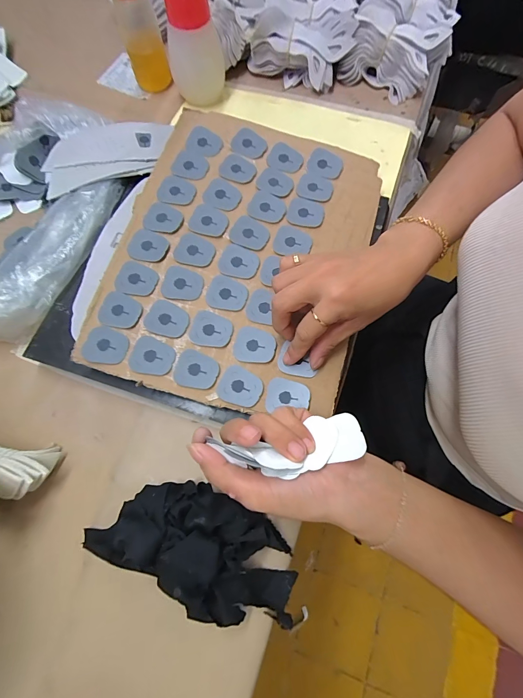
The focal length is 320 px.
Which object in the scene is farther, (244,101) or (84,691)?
(244,101)

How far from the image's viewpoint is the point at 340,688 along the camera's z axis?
853 mm

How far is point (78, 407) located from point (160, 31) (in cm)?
53.9

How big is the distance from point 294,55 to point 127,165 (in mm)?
277

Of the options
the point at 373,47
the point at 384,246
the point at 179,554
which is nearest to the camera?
the point at 179,554

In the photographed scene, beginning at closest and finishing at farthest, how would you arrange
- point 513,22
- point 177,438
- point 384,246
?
point 384,246 → point 177,438 → point 513,22

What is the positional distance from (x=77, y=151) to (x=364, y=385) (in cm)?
43.9

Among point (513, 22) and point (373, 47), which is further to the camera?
point (513, 22)

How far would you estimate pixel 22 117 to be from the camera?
0.38m

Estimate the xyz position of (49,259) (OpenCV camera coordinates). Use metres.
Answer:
(-0.217, -0.092, 0.326)

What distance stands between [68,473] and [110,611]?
123 millimetres

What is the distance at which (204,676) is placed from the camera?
10.07 inches

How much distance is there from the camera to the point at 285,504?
20.8cm

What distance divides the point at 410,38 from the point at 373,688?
1.35 m

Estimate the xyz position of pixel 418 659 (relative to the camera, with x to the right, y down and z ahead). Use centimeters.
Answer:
(41.7, 82.4, 84.5)

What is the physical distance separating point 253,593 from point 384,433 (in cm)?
21.2

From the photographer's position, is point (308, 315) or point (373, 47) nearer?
point (308, 315)

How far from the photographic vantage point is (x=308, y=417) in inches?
9.46

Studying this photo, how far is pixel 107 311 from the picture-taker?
299mm

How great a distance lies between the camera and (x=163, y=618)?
0.27 meters

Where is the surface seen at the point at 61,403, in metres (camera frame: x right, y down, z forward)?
(-0.207, 0.056, 0.329)

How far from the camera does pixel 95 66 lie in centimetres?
50.0

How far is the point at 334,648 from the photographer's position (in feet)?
2.79
